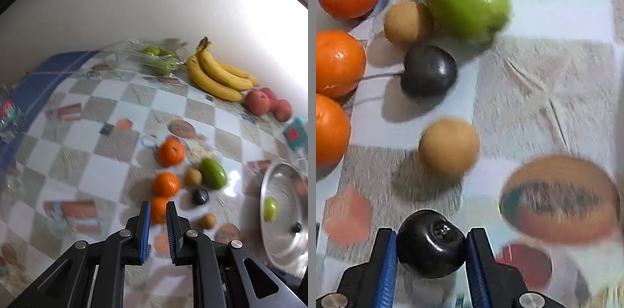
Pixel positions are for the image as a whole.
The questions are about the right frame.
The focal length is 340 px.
Give your best guess for how wide the glossy dark plum at (x=430, y=251) is.
=> 1.1 inches, roughly.
